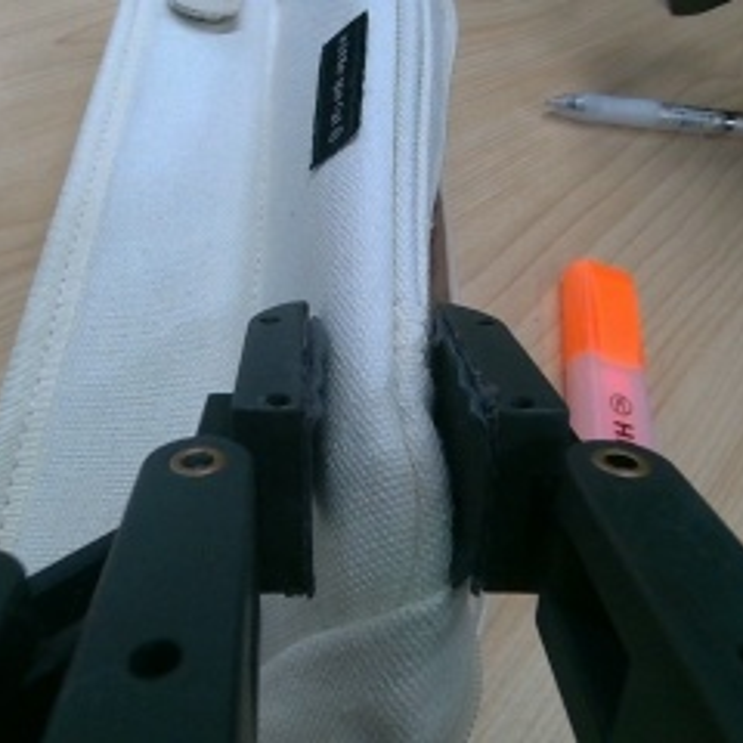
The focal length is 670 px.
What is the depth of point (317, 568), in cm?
9.6
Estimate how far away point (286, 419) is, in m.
0.08
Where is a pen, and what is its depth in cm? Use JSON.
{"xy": [586, 106], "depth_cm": 28.6}
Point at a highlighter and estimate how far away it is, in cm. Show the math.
Pixel: (599, 292)
Edge pixels: (564, 360), (641, 351)
Apparent span = √((641 - 564)² + (360 - 351)²) = 78 px
Real span ≈ 2.4 cm
Distance from the camera = focal length × real span / apparent span = 670 × 2.4 / 78 = 20.6 cm
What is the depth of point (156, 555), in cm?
6.1
